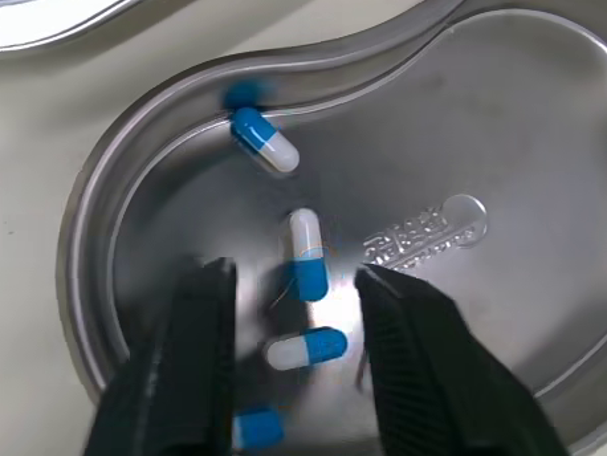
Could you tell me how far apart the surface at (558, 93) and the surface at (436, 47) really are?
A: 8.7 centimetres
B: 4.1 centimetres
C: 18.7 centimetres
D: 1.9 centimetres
B

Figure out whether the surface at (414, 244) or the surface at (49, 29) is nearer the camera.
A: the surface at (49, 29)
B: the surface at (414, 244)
A

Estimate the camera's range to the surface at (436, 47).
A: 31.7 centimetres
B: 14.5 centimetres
B

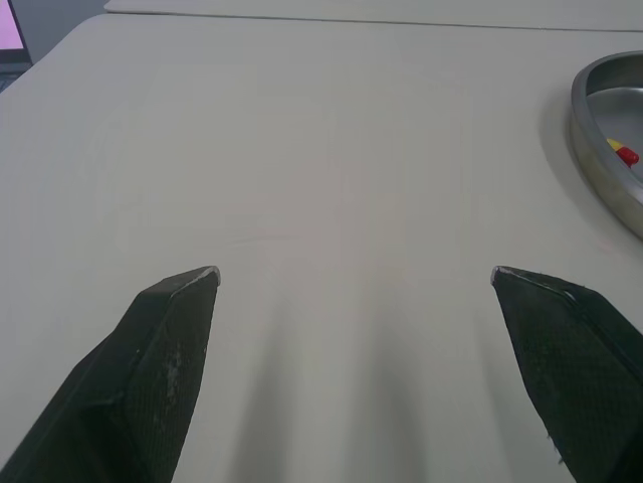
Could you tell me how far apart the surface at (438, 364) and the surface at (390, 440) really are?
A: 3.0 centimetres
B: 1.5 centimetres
A

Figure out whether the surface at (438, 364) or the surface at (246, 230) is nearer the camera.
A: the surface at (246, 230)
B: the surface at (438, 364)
B

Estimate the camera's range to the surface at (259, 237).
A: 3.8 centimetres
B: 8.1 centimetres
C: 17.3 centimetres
C

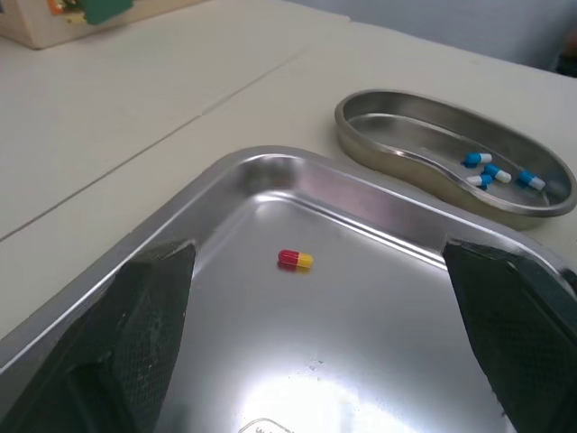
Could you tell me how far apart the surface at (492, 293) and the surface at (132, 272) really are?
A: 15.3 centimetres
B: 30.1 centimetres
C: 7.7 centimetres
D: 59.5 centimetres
C

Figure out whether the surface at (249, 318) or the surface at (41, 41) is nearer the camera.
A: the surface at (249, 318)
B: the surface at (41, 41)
A

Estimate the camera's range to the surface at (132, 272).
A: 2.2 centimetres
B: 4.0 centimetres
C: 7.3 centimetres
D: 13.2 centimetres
C

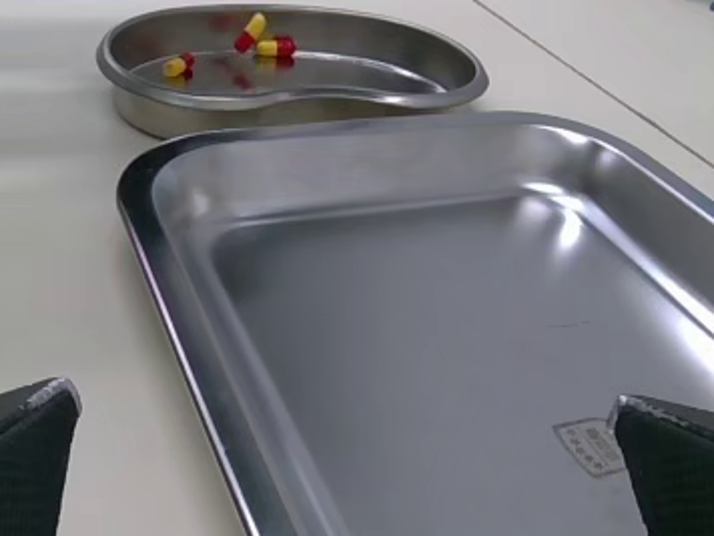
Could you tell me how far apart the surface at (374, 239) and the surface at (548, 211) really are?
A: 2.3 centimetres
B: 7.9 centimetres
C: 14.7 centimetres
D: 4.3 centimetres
B

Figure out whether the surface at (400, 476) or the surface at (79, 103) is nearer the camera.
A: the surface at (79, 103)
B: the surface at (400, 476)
B

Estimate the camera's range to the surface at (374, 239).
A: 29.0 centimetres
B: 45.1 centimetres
A

